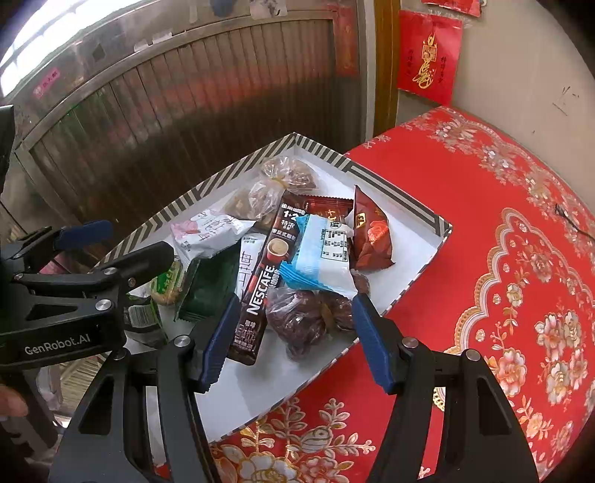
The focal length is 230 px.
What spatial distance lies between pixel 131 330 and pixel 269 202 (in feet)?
0.551

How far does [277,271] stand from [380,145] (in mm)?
256

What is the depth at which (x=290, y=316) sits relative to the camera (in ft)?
0.449

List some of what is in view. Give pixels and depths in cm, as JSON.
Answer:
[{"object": "box", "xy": [428, 223], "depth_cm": 18.6}, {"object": "green biscuit packet", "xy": [167, 282], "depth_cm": 18.1}, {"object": "Nescafe stick", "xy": [260, 282], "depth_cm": 16.5}]

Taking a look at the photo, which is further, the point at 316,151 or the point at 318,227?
the point at 316,151

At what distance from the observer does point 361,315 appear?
0.329 feet

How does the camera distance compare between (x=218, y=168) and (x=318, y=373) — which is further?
(x=218, y=168)

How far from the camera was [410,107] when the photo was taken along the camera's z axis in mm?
531

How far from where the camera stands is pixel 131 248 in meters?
0.217

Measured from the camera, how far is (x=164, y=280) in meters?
0.182

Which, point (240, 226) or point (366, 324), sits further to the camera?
point (240, 226)

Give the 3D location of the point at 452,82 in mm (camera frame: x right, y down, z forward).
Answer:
(381, -388, 349)

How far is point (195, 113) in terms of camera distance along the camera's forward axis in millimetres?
305

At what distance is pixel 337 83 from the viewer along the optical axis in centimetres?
44.9

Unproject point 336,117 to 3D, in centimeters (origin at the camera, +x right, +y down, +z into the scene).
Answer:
(10.7, -32.4, 52.3)

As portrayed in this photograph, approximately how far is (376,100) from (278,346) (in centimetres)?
64.2

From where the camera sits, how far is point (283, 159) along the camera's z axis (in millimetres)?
234

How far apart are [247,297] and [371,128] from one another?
638 millimetres
